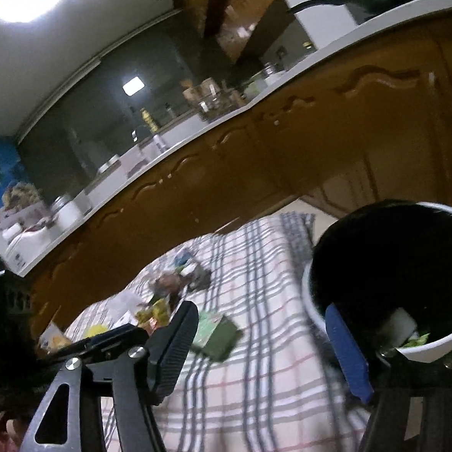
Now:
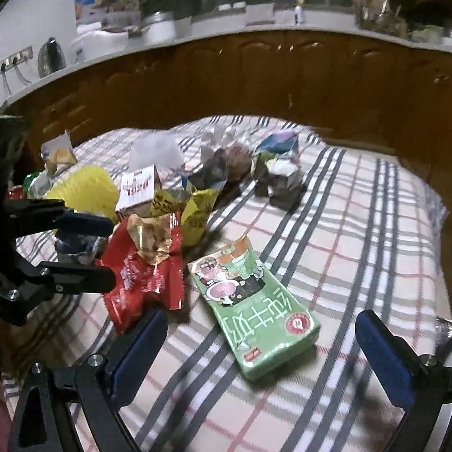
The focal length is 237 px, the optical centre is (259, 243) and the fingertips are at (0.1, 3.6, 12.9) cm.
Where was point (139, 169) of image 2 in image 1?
[121, 317]
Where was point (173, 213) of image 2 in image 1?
[150, 319]
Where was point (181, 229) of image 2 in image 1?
[158, 322]
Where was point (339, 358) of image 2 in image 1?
[253, 325]
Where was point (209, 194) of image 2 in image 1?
[161, 301]
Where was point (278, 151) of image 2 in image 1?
[184, 262]
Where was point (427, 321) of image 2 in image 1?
[287, 282]
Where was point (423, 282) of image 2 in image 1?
[280, 266]
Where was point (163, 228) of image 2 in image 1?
[149, 327]
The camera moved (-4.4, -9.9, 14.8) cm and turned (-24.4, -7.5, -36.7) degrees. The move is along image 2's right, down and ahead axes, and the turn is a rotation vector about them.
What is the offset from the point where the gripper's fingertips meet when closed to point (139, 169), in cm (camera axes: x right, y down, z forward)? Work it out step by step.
Match in image 1: (121, 317)
Lens distortion: too large to triangulate
Estimated depth: about 26.6 cm
Right of the camera: about -15.4 cm
Down from the camera: about -9.5 cm
From the fingertips = (right, down, depth) - fingertips = (-15.4, -9.5, 26.6) - (0.1, 3.6, 12.9) = (-15.5, -13.1, 13.7) cm
If I closed now, would that point be between the fingertips? no
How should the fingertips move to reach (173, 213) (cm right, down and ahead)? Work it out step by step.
Match in image 1: (150, 319)
Lens distortion: large, but it mostly cancels out here
With the camera's turn undone = (150, 319) rotated by (24.4, 7.5, 36.7) degrees = (191, 153)
Parallax in y = 153 - 213 = -60 px
Pixels from centre = 153 - 243 = -90 px
Depth = (focal length * move down - pixels from centre * move ahead) / parallax = (237 * (-9.9) - (-90) * 14.8) / (-60) = (-2346.3 - (-1332)) / (-60) = -1014.3 / (-60) = 16.9 cm
Right of the camera: about -6.5 cm
Down from the camera: about -2.3 cm
From the fingertips = (right, down, depth) - fingertips = (-6.5, -2.3, 16.9) - (0.1, 3.6, 12.9) = (-6.6, -5.9, 4.0) cm
If I closed now, would that point be between the fingertips? no
